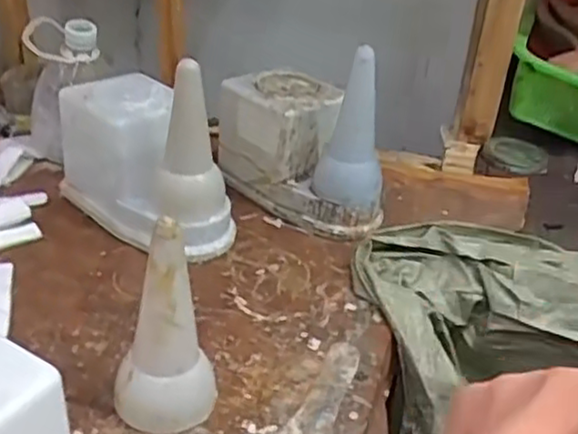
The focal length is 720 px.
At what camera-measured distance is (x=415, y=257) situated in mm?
679

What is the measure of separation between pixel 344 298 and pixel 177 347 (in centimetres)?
19.5

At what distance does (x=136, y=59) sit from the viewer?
1.403 m

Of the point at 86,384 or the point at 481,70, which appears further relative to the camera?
the point at 481,70

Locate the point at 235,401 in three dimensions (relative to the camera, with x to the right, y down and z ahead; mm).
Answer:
(-39, 135, 523)

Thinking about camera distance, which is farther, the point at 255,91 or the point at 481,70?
the point at 481,70

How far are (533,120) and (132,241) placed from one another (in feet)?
1.757

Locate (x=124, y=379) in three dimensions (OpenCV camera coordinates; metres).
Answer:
(-0.114, 0.113, 0.500)

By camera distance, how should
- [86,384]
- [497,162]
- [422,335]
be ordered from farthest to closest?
[497,162] > [422,335] > [86,384]

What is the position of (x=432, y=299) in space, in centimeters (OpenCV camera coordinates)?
(13.1, 7.6, 65.2)

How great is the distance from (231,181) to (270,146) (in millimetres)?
95

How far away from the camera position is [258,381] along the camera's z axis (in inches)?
21.33

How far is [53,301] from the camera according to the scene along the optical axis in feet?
2.006

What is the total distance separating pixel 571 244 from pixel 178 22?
514 millimetres

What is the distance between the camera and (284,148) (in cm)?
71.8

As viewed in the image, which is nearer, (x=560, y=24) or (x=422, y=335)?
(x=422, y=335)

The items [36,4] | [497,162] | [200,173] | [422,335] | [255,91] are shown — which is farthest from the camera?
[36,4]

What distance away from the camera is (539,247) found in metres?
0.717

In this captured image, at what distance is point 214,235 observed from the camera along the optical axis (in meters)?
0.669

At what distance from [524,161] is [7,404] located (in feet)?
2.314

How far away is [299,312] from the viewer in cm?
61.6

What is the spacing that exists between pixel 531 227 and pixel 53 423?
0.533 meters

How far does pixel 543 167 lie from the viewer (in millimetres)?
885
